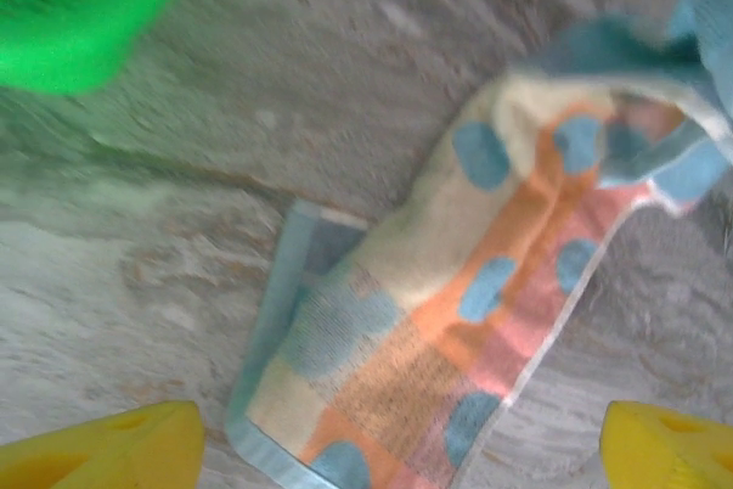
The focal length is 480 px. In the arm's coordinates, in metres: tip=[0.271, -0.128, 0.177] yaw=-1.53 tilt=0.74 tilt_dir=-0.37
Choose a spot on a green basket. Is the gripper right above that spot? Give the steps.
Green basket: at (74, 11)
Where the gripper would land: (296, 386)
Offset right in the picture: about -0.087 m
Offset up in the picture: about 0.121 m
Picture right, in the arm's axes = (cos(yaw), sin(yaw)) = (cos(-1.53), sin(-1.53)) = (0.041, -0.999)
Picture up, in the arm's axes = (-sin(yaw), cos(yaw)) = (0.999, 0.041)
Move = offset right * picture right + offset up * picture up = -0.087 * (0.041, -0.999) + 0.121 * (0.999, 0.041) = (0.117, 0.092) m
New position = tip + move = (0.271, -0.128) + (0.117, 0.092) = (0.388, -0.036) m
Distance to move = sqrt(0.117^2 + 0.092^2) = 0.149 m
Lined up (within 0.02 m)? 0.149 >= 0.02, so no
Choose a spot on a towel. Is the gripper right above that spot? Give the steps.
Towel: at (406, 330)
Where the gripper would land: (296, 386)
Offset right in the picture: about 0.057 m
Offset up in the picture: about 0.028 m
Picture right, in the arm's axes = (cos(yaw), sin(yaw)) = (cos(-1.53), sin(-1.53)) = (0.041, -0.999)
Picture up, in the arm's axes = (-sin(yaw), cos(yaw)) = (0.999, 0.041)
Move = offset right * picture right + offset up * picture up = 0.057 * (0.041, -0.999) + 0.028 * (0.999, 0.041) = (0.030, -0.056) m
New position = tip + move = (0.271, -0.128) + (0.030, -0.056) = (0.301, -0.184) m
Distance to move = sqrt(0.030^2 + (-0.056)^2) = 0.064 m
Lined up (within 0.02 m)? 0.064 >= 0.02, so no
